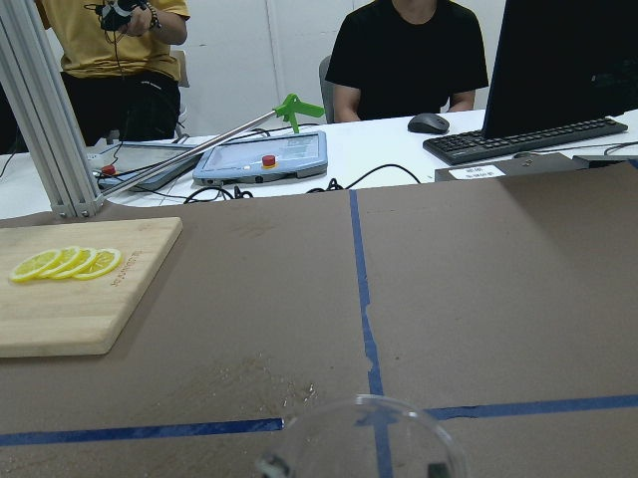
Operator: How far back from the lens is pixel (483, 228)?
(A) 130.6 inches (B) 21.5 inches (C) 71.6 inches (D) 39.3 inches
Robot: (B)
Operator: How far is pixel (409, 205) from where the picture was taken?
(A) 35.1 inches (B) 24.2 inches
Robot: (B)
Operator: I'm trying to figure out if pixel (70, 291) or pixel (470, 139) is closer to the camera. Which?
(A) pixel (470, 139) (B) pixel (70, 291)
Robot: (B)
